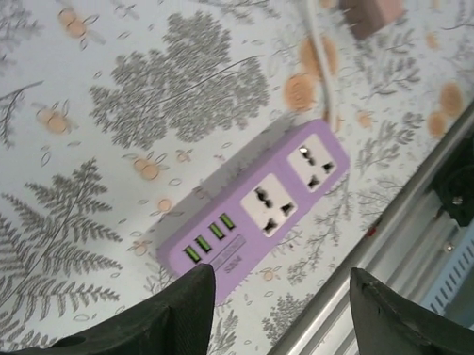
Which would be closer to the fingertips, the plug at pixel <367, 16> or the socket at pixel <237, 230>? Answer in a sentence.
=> Go with the socket.
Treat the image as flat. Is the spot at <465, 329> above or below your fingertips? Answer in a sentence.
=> The spot at <465, 329> appears below the fingertips in the image.
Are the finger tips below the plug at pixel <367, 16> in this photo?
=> Yes.
